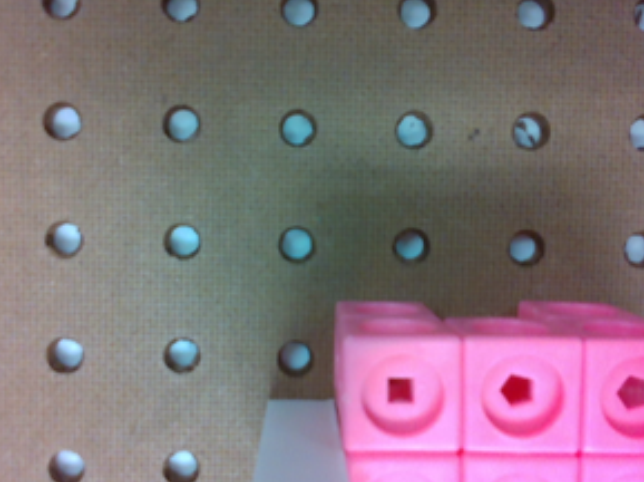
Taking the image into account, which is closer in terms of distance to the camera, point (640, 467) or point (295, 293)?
point (640, 467)

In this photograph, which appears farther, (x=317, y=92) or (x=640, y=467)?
(x=317, y=92)

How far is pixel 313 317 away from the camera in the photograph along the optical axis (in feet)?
0.497

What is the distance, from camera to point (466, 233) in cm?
15.1

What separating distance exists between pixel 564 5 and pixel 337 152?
5.8cm

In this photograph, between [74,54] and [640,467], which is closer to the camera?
[640,467]

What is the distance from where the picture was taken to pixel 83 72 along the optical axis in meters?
0.148

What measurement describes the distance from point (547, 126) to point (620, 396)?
9.5 cm

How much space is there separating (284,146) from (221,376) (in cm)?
5.3

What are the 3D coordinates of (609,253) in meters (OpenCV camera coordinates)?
(0.063, 0.003, 0.152)

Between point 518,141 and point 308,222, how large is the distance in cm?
5.0

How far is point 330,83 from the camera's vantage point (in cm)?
14.9

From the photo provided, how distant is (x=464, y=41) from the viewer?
5.85 inches

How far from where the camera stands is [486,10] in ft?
0.487

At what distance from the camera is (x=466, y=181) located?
15.0 centimetres

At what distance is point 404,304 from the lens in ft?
0.480

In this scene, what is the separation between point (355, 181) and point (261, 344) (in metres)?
0.042

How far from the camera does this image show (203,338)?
15.1 centimetres

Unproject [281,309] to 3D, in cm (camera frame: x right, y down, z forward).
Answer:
(-0.9, 1.5, 15.1)

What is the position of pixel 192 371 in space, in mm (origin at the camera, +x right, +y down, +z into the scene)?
(-29, 29, 152)

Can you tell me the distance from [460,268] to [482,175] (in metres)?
0.021
